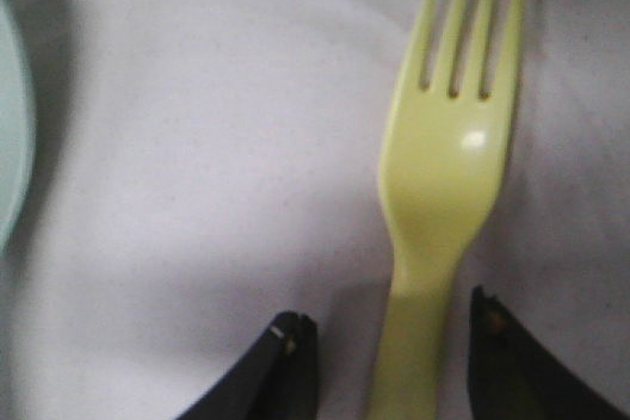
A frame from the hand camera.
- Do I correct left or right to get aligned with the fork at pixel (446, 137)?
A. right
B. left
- A
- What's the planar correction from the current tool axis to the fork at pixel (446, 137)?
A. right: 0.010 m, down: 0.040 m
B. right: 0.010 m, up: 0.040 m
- B
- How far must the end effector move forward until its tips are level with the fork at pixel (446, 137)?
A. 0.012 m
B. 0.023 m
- A
